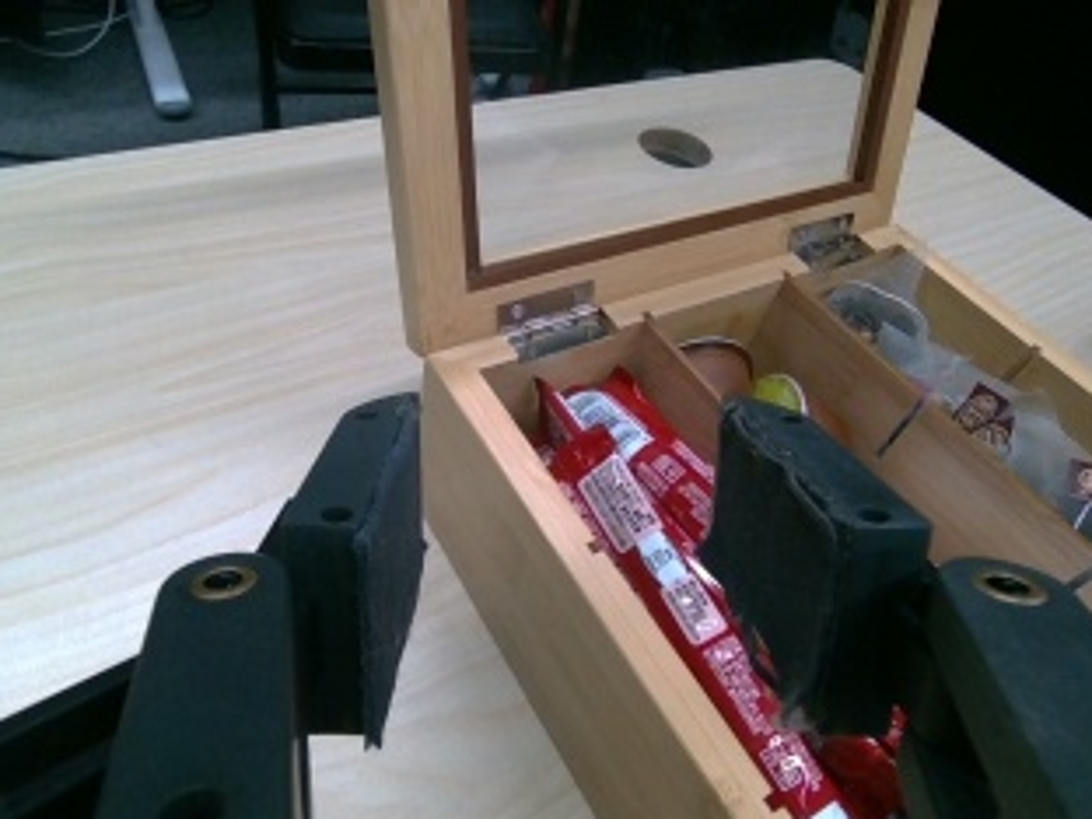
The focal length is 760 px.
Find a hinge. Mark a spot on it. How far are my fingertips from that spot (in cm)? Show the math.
Where the fingertips would meet: pixel (572, 470), depth: about 11.4 cm
Hinge: pixel (551, 323), depth: about 25.3 cm
Forward = object depth - fingertip depth = 25.3 - 11.4 = 13.9 cm
Right of the fingertips: about 0.5 cm
Down from the fingertips: about -4.0 cm
Straight-line distance = sqrt(forward^2 + right^2 + down^2) = sqrt(13.9^2 + 0.5^2 + (-4.0)^2) = 14.5 cm
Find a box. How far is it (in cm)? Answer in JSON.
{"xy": [740, 222], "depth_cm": 28.3}
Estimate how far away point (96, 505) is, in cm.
26.5
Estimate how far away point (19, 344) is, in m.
0.306
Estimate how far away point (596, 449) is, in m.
0.215
